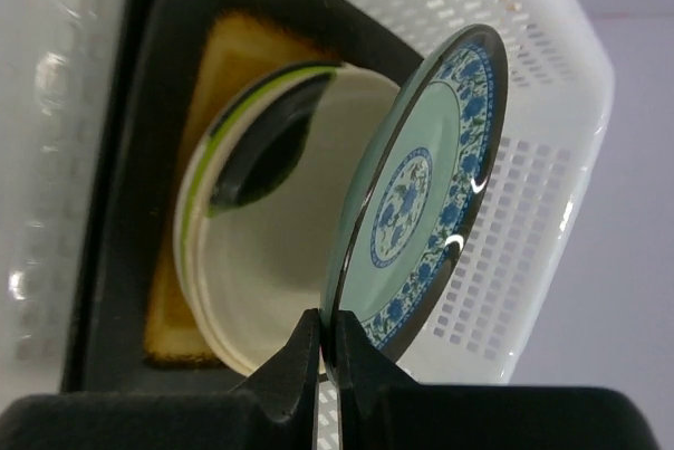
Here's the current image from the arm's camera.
When the square amber plate at pixel (232, 58) and the cream plate at pixel (270, 281) are compared, the object farther from the robot's fingertips is the square amber plate.
For the green-edged plate at pixel (189, 210) and the white bin at pixel (538, 216), the object farther from the fingertips of the gripper is the white bin.
Best lateral move for the gripper to clear the blue-and-white plate at pixel (420, 192): left.
Vertical direction in the photo, the blue-and-white plate at pixel (420, 192) to the cream plate at pixel (270, 281): down.
